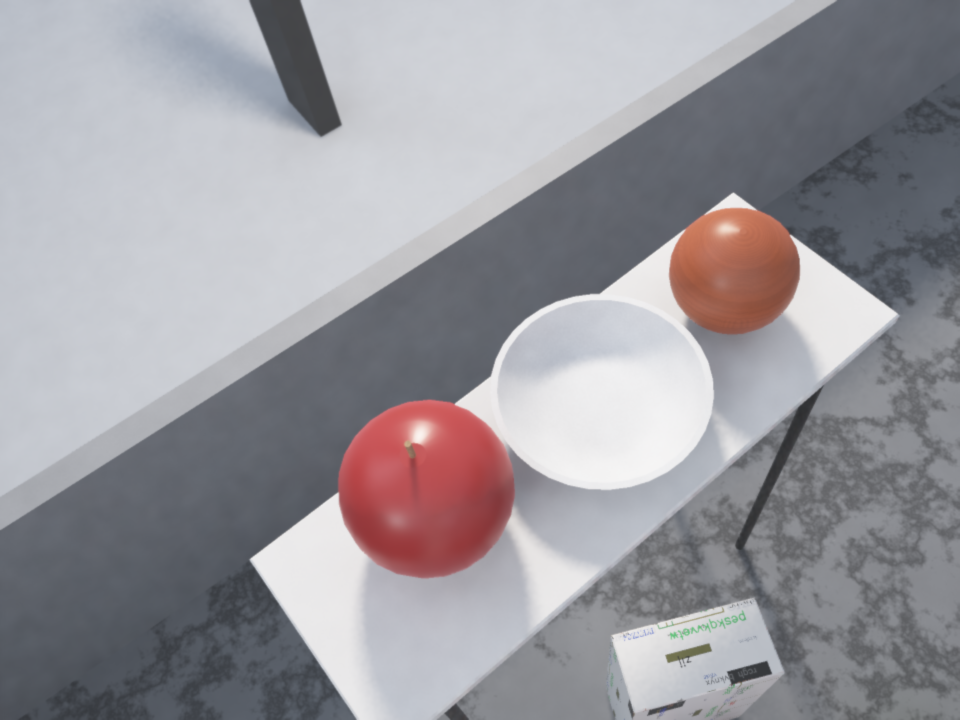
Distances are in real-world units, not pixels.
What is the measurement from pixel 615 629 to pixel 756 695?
0.14 m

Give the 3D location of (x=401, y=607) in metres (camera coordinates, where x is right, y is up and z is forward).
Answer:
(-0.032, -0.102, 0.357)

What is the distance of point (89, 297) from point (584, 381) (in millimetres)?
1716

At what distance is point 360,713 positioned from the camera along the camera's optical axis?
338 millimetres

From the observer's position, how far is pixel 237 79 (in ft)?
7.08

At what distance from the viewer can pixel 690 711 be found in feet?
1.67

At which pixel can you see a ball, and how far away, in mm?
(734, 270), 361 mm

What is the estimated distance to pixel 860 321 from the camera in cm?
40.1

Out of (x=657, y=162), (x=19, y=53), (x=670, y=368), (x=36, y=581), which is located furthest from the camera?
(x=19, y=53)

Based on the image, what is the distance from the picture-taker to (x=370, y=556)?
331mm

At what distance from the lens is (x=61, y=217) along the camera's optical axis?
78.17 inches

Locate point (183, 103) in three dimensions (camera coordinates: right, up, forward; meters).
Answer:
(-0.732, 0.633, 2.135)

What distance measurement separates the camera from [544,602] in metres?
0.35

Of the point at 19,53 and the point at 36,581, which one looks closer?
the point at 36,581

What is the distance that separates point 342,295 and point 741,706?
36.3 cm

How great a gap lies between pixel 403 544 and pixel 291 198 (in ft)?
5.65

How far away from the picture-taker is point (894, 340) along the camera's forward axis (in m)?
0.73

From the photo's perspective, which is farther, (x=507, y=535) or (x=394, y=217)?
(x=394, y=217)
